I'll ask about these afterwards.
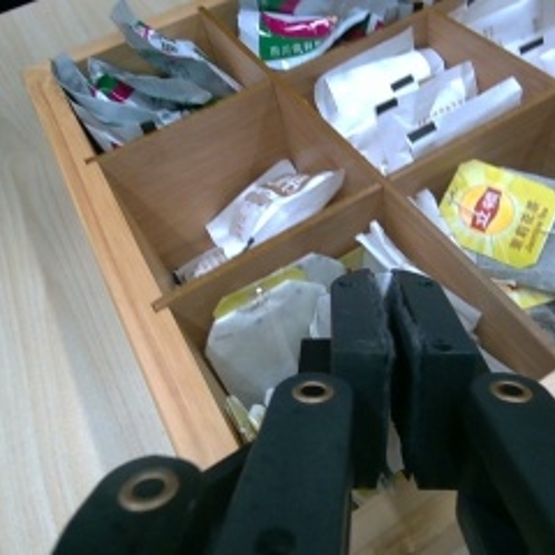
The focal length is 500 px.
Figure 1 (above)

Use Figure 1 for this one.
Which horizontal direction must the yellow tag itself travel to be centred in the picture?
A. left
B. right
A
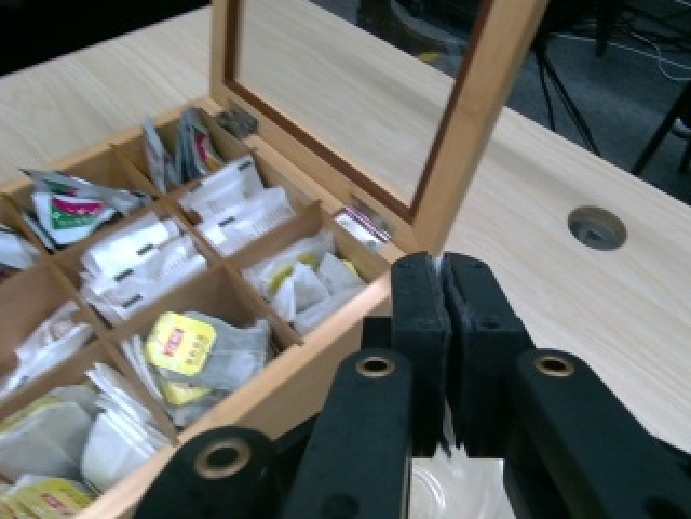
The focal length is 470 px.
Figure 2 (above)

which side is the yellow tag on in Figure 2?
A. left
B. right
A
